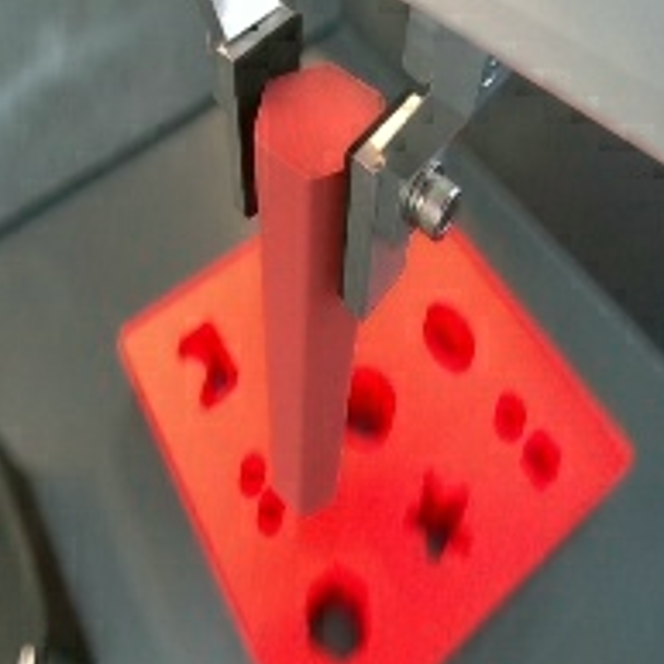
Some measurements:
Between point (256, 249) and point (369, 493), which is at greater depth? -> The farther one is point (256, 249).
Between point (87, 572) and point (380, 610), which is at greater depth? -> The farther one is point (87, 572).
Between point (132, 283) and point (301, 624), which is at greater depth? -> The farther one is point (132, 283).
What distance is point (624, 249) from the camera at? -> Around 40.0 centimetres.
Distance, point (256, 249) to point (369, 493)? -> Roughly 15.2 centimetres in a straight line.
